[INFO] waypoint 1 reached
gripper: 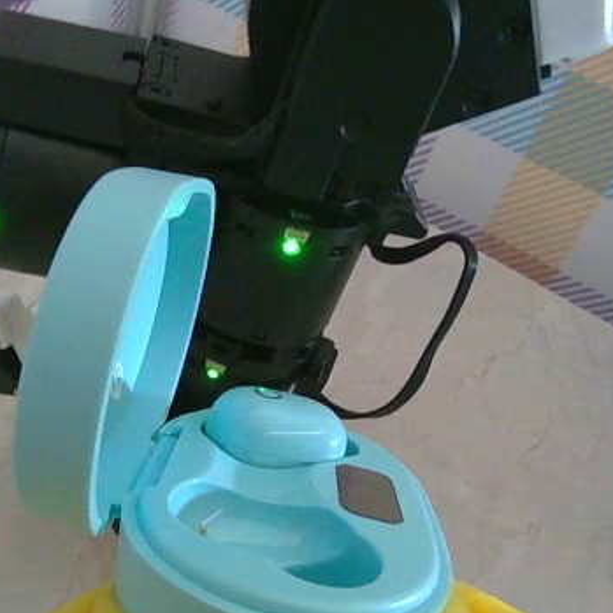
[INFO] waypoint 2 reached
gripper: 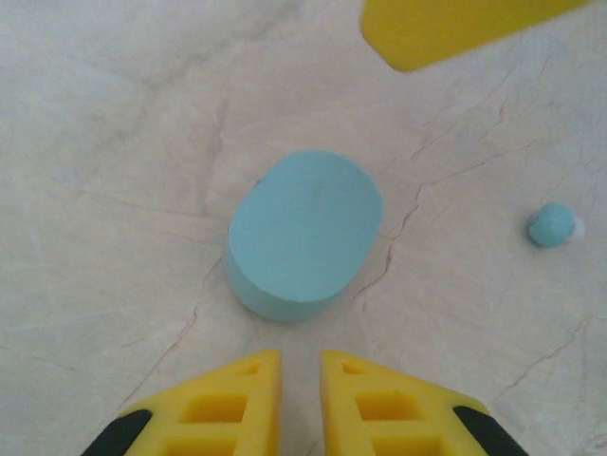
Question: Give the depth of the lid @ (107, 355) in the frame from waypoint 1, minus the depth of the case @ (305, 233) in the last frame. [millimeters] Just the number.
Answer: -44

